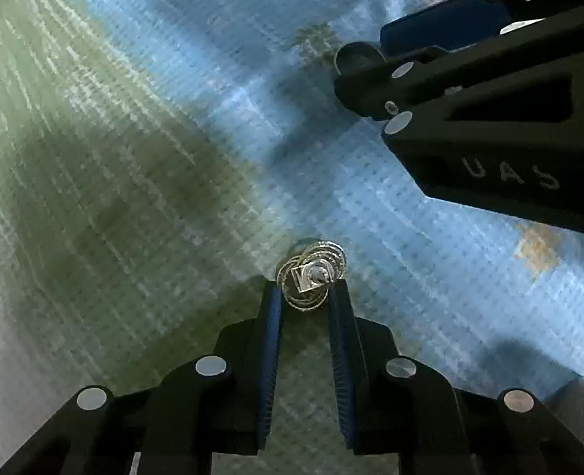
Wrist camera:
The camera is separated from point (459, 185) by 65 millimetres.
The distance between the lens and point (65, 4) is 147 millimetres.
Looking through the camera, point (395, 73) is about 96 millimetres away.
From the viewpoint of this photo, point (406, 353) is 119 millimetres away.
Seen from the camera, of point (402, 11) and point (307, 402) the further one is point (402, 11).
